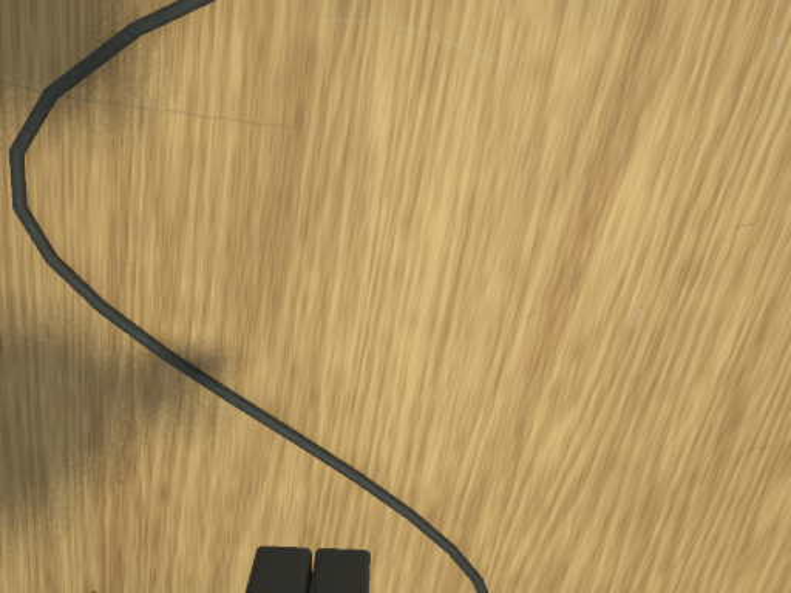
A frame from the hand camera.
Question: The gripper should point straight at the surface at 351,221. How far must it move in each in-plane direction (cm)? No need to be exact. Reply in plain English.
Answer: Slide 0 cm right and 3 cm up.

Question: Homework: given the wrist camera view, must the robot's hand move up or down to point directly at the surface at 23,20? Reply in plain English.
Answer: It has to go up to point at the surface at 23,20.

Question: Tell me how much farther the gripper must advance to line up with the surface at 81,513. (Unit: cm) No need to be exact. Reply in plain English.
Answer: About 12 cm along the axis.

Question: Looking at the image, how far left or right of the fingertips is the surface at 23,20 (cm)? No need to be exact. Reply in plain English.
Answer: From here, 9 cm left.

Question: Compute the lateral displacement of the surface at 81,513 from the center of the fingertips. (Unit: cm) No need to be exact. Reply in plain English.
Answer: Approximately 11 cm left.

Question: fingertips to the surface at 23,20, forward component along the gripper's pointing direction only (cm)? No need to be exact. Reply in plain English.
Answer: 12 cm or so.

Question: Going 4.7 cm along the direction the fingers point: short of the surface at 351,221 still? True or false?
Answer: True

